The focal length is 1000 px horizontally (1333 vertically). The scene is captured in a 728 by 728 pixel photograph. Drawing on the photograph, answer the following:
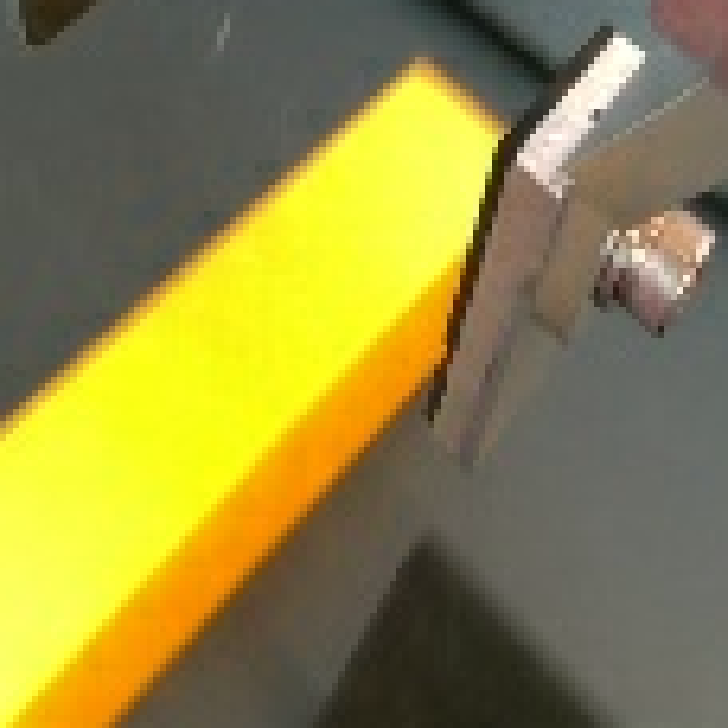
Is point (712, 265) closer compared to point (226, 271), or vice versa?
point (226, 271)

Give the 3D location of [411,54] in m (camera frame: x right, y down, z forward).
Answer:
(0.014, -0.073, 0.322)

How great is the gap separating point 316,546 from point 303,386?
3.8cm

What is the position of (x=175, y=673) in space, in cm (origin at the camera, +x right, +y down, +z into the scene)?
(-4.0, 5.0, 20.9)

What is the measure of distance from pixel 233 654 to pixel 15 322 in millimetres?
87

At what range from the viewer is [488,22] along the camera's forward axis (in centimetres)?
32.8

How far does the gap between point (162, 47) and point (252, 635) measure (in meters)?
0.15

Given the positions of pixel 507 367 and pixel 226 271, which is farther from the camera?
pixel 226 271

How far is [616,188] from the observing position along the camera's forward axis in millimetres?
113

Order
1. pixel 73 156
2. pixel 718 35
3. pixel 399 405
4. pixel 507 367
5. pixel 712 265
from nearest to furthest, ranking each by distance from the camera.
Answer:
pixel 718 35, pixel 507 367, pixel 399 405, pixel 73 156, pixel 712 265

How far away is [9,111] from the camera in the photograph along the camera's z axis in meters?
0.28

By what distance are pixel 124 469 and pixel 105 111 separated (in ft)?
0.41

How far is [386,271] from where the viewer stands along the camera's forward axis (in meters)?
0.22

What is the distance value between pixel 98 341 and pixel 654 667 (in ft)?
0.46

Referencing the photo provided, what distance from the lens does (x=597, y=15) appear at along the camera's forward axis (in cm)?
31.7

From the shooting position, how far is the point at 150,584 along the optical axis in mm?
181

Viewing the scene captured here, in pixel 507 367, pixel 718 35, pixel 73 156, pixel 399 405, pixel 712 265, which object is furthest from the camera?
pixel 712 265

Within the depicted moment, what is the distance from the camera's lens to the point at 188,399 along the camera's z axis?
0.20 meters

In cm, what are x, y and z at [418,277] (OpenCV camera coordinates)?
(1.1, -1.4, 22.5)

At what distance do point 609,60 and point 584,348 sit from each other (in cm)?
15.8

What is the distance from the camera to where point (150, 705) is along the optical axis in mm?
205

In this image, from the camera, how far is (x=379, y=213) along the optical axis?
0.23 m

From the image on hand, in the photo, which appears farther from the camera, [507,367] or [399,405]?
[399,405]
